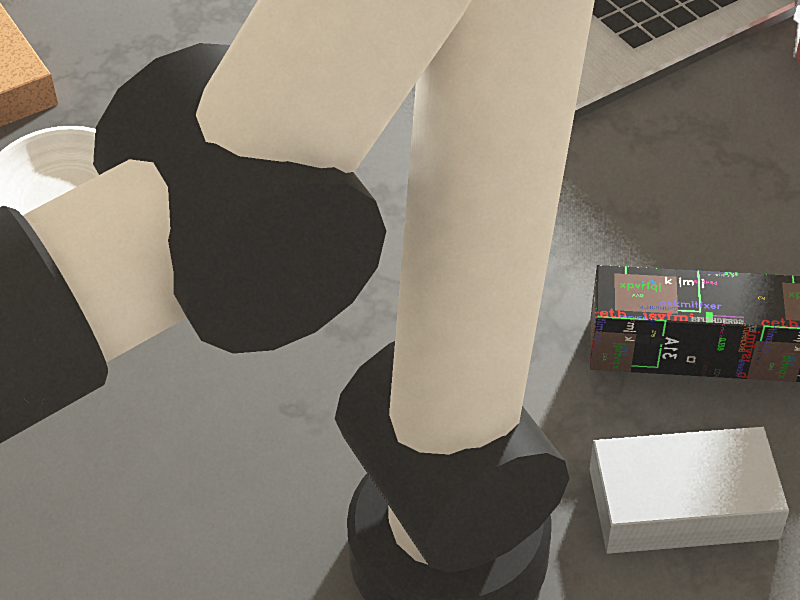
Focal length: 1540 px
Guess how far the point at x=219, y=491 is from the lens. Give it in mm. Format: JSON
Answer: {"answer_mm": 800}
Estimate how far from the lens the block at x=687, y=490 is. Give it in mm. Format: JSON
Answer: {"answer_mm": 763}
Which lies at the greater depth: the point at x=158, y=512 or the point at x=437, y=519? Format: JSON
Answer: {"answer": "point at x=158, y=512"}
Where along the depth axis is the point at x=263, y=368, counting from the camera? Give it in mm. Format: JSON
Answer: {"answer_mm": 854}
Work out how far the point at x=732, y=239 is from the camera's viewpoint. Give it in mm. Format: JSON
Answer: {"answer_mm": 912}
Check whether the distance from the camera to the point at x=623, y=0 exceeds 1400 mm. Format: JSON
Answer: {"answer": false}
